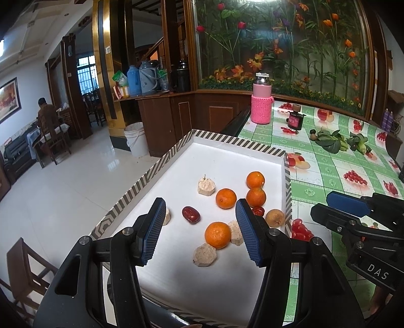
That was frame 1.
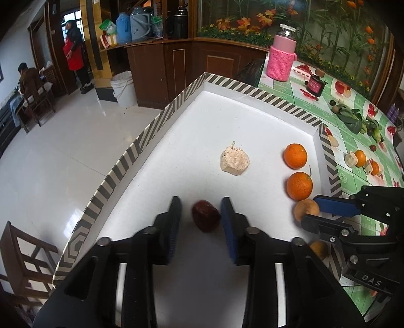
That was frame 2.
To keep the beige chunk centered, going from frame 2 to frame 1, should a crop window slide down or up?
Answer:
down
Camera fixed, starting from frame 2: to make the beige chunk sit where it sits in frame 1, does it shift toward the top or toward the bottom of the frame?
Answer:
toward the bottom
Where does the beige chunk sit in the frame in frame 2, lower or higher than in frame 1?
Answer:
higher
